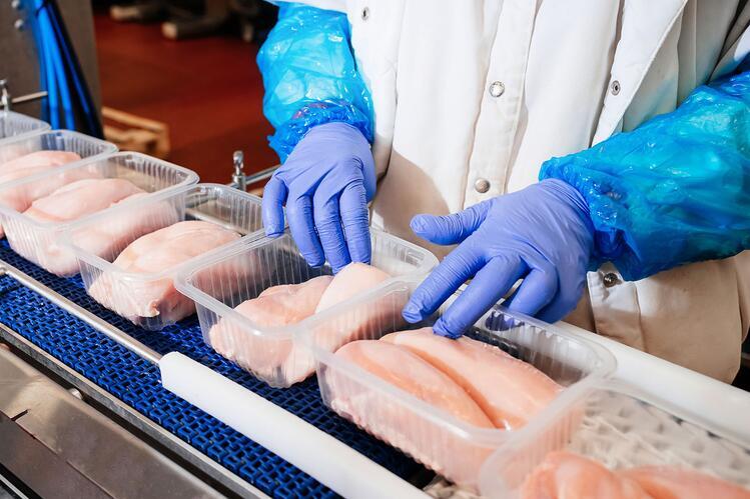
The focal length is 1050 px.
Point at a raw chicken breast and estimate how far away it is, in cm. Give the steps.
Position in the image: (299, 297)
Endpoints: (223, 355), (388, 277)
Apparent span = sqrt((388 - 223)^2 + (355 - 277)^2) = 183 px
Real span ≈ 15.0 cm
Depth = focal length * real span / apparent span = 1050 * 15.0 / 183 = 86.1 cm
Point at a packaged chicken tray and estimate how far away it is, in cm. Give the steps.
Position in the image: (450, 381)
Endpoints: (317, 369), (606, 375)
Apparent span = sqrt((606 - 317)^2 + (375 - 369)^2) = 289 px
Real span ≈ 21.6 cm
Depth = focal length * real span / apparent span = 1050 * 21.6 / 289 = 78.5 cm
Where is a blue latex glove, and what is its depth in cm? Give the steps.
Position in the image: (508, 257)
Endpoints: (404, 309), (590, 221)
Apparent span = sqrt((590 - 404)^2 + (309 - 221)^2) = 206 px
Real span ≈ 17.0 cm
Depth = focal length * real span / apparent span = 1050 * 17.0 / 206 = 86.7 cm
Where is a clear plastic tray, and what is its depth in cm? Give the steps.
Position in the image: (424, 418)
Endpoints: (318, 382), (613, 370)
Apparent span = sqrt((613 - 318)^2 + (382 - 370)^2) = 295 px
Real span ≈ 22.0 cm
Depth = focal length * real span / apparent span = 1050 * 22.0 / 295 = 78.3 cm
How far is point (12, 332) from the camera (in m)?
0.930
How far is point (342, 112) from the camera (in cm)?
109.2
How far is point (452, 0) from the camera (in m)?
1.008
